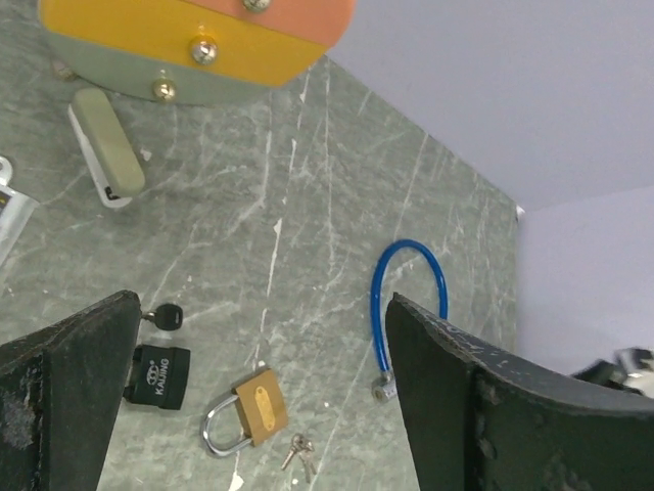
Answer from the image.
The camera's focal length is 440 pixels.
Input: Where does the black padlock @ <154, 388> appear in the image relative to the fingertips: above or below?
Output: Below.
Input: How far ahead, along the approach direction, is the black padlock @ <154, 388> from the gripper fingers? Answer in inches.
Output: Approx. 2.8 inches.
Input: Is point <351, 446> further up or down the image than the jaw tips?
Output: Down.
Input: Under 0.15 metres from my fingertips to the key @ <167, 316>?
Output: No.
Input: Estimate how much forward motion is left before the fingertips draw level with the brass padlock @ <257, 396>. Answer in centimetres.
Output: Approx. 9.5 centimetres.
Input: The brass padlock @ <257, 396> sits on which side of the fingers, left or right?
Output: Left.
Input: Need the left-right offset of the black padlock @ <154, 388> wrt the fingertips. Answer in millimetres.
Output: 107 millimetres left.
